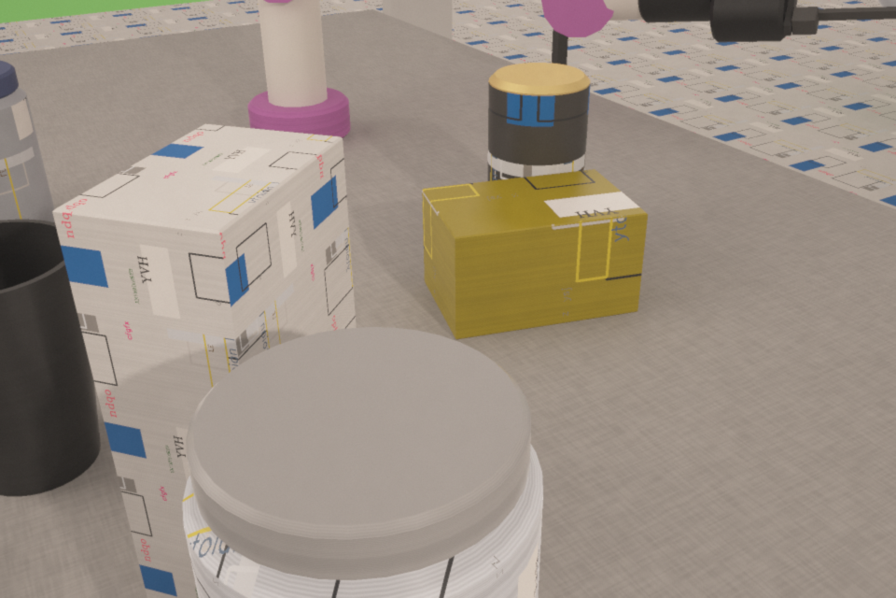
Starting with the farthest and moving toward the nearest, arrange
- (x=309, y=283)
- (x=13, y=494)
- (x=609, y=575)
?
(x=13, y=494) > (x=609, y=575) > (x=309, y=283)

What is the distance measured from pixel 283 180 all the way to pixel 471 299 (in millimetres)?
235

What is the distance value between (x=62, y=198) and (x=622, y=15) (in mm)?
536

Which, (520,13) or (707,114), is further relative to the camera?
(520,13)

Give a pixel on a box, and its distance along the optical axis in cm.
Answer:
[199, 297], 27.1 cm

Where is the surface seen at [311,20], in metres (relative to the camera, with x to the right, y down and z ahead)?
(-0.121, -0.247, 0.789)

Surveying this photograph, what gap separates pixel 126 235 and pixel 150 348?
0.132ft

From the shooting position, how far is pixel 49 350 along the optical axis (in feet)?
1.243

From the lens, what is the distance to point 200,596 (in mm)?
208

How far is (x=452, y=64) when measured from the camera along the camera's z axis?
3.547ft

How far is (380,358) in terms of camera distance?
22.7 cm

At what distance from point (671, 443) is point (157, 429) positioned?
24.9 cm

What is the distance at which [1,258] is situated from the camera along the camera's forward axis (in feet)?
1.373

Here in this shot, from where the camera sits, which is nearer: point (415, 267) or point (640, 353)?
point (640, 353)

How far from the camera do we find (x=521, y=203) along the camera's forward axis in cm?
53.3

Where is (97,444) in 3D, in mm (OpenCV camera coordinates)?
(-170, 70, 432)

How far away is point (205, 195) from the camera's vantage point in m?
0.281

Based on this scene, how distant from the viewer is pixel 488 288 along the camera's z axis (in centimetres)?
51.3
